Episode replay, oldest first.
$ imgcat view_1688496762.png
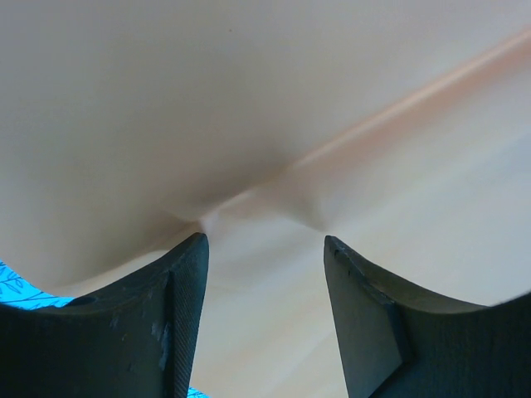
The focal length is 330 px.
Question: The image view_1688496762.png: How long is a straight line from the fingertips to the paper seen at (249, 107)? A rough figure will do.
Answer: About 6 cm.

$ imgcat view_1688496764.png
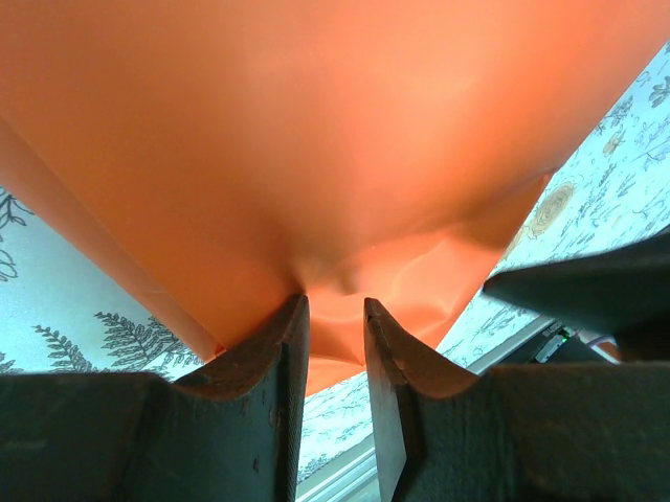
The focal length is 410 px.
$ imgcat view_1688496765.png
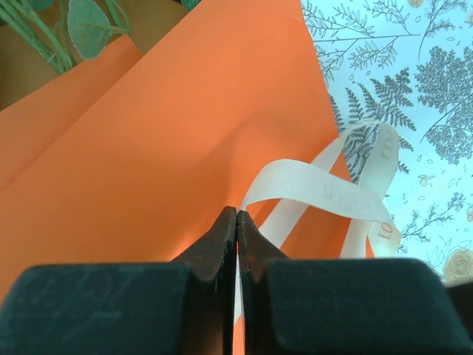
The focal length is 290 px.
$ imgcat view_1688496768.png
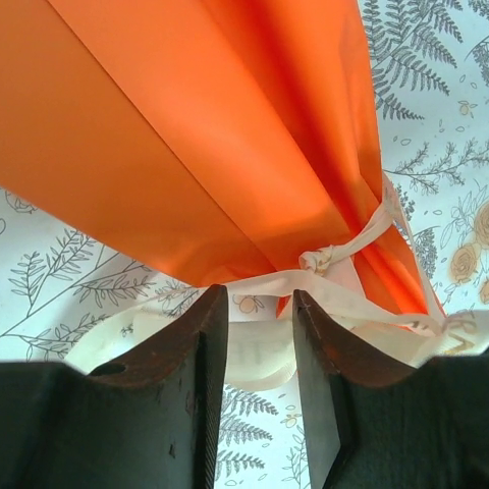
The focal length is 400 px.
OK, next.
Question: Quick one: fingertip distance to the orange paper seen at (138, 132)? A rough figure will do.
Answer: About 7 cm.

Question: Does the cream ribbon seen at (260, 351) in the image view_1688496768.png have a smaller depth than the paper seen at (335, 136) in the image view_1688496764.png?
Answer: No.

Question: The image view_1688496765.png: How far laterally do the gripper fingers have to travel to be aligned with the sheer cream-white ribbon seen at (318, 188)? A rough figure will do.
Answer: Right 5 cm.

